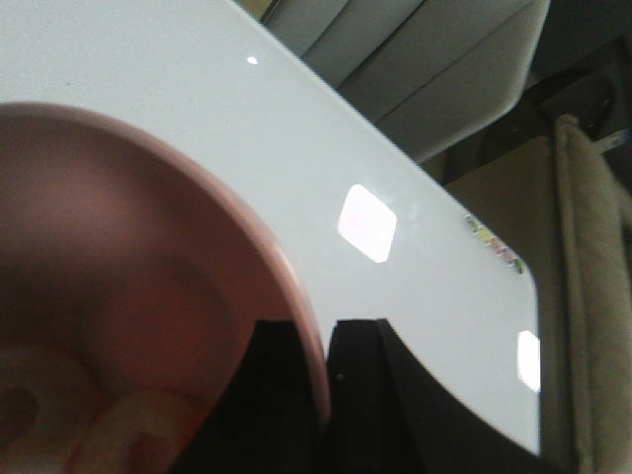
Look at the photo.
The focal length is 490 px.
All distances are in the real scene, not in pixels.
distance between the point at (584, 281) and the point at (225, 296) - 1.104 m.
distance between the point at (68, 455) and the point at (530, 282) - 0.712 m.
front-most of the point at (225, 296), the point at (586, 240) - The point at (225, 296).
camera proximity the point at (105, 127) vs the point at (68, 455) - The point at (105, 127).
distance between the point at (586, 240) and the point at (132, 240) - 1.203 m.
